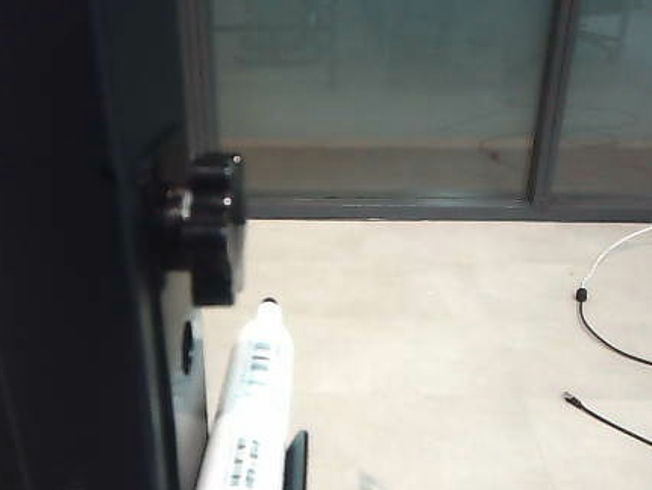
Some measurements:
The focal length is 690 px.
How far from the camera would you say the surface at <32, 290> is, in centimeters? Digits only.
8.5
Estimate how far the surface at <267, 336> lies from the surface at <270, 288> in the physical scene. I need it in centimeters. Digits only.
169.7
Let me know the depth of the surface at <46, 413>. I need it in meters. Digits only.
0.094
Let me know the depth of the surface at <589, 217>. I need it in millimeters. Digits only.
2182
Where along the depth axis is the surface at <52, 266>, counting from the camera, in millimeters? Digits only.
83
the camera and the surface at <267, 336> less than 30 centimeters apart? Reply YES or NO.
YES
